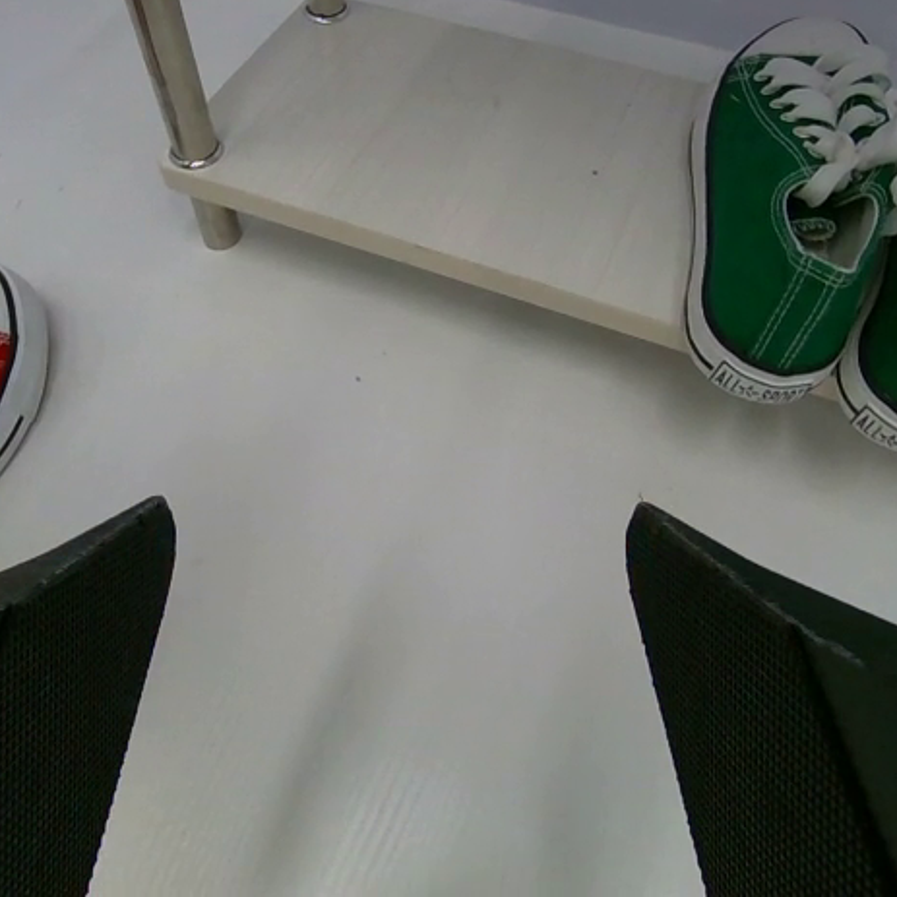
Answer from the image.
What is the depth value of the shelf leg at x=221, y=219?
45.5 centimeters

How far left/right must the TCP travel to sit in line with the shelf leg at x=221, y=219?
left by 11.3 centimeters

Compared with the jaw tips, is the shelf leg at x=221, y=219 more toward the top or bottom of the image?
top

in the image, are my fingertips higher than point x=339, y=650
yes

